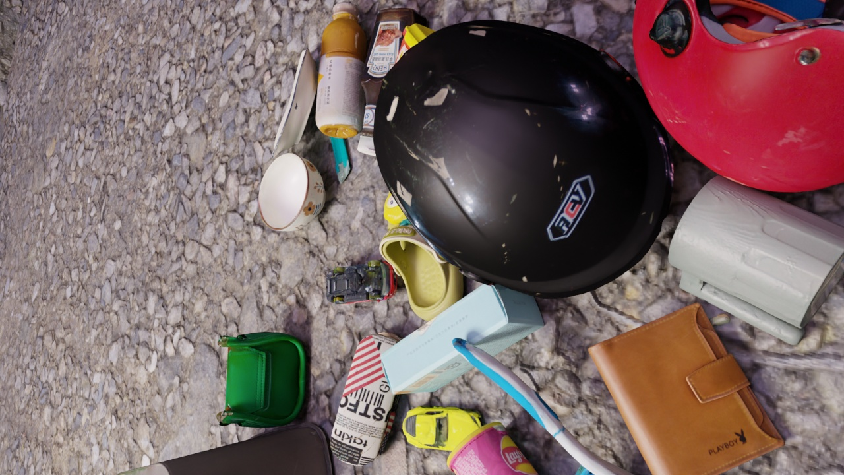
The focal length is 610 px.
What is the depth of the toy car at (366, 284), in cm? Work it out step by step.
Edges: (326, 284), (396, 279)
Real span across the line of sight ≈ 9.2 cm
Span in pixels = √((396 - 326)² + (284 - 279)²) = 70 px
Depth = focal length · real span / span in pixels = 610 · 9.2 / 70 = 80.2 cm
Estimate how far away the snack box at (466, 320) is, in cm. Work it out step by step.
Edges: (388, 383), (531, 296)
Real span across the line of sight ≈ 18.3 cm
Span in pixels = √((531 - 388)² + (383 - 296)²) = 167 px
Depth = focal length · real span / span in pixels = 610 · 18.3 / 167 = 66.8 cm
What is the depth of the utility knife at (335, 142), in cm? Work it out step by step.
Edges: (321, 71), (343, 181)
Real span across the line of sight ≈ 16.9 cm
Span in pixels = √((343 - 321)² + (181 - 71)²) = 112 px
Depth = focal length · real span / span in pixels = 610 · 16.9 / 112 = 92.0 cm
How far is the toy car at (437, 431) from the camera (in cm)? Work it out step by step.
Edges: (403, 419), (480, 427)
Real span across the line of sight ≈ 8.8 cm
Span in pixels = √((480 - 403)² + (427 - 419)²) = 77 px
Depth = focal length · real span / span in pixels = 610 · 8.8 / 77 = 69.7 cm
